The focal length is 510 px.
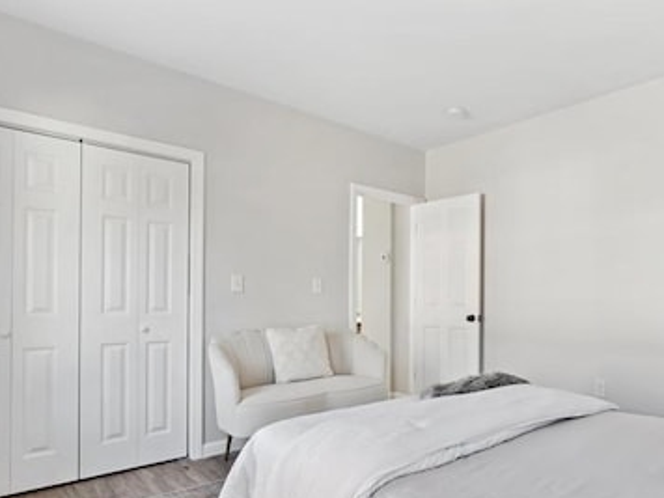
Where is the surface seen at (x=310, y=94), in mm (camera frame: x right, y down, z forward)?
(-111, -1110, 3919)

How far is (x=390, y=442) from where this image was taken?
1490mm

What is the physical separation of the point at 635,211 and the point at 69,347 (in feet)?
12.1

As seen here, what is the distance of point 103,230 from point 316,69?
164 centimetres

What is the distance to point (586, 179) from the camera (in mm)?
3613

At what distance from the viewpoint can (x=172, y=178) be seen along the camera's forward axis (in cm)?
361

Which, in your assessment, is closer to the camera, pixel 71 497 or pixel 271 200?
pixel 71 497

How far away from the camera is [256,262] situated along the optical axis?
3922 mm

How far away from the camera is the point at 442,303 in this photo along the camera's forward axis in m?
4.62

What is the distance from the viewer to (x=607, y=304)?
11.1ft

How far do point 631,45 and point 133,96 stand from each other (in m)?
3.04

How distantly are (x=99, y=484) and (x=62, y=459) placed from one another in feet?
0.80

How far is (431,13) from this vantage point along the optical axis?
2766 mm

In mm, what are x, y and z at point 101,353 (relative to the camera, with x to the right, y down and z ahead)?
(-1318, 638, 3278)

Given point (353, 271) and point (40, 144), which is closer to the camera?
point (40, 144)

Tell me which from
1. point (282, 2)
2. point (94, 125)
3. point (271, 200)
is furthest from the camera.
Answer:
point (271, 200)

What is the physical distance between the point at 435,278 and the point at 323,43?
7.80 ft

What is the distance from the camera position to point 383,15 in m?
2.83

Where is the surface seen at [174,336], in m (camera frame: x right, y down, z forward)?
(-0.98, 0.59, 3.53)

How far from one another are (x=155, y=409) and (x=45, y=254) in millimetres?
1110

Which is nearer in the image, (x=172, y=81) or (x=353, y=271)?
(x=172, y=81)

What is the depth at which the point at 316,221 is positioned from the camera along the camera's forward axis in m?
4.27

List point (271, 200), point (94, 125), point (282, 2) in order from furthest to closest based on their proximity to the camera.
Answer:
point (271, 200) > point (94, 125) > point (282, 2)
